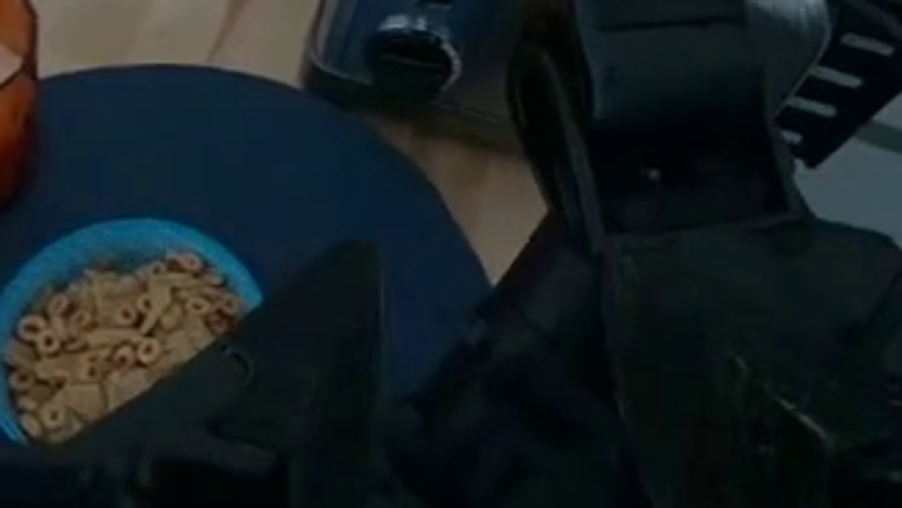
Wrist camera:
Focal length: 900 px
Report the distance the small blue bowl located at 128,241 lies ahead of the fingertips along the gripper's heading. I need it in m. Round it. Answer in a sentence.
In the pointing direction, the distance still to close between the jaws and the small blue bowl located at 128,241 is 0.29m.
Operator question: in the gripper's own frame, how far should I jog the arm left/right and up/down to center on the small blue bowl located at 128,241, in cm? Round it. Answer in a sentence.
The in-plane displacement from the gripper axis to the small blue bowl located at 128,241 amounts to 15cm to the left and 14cm down.
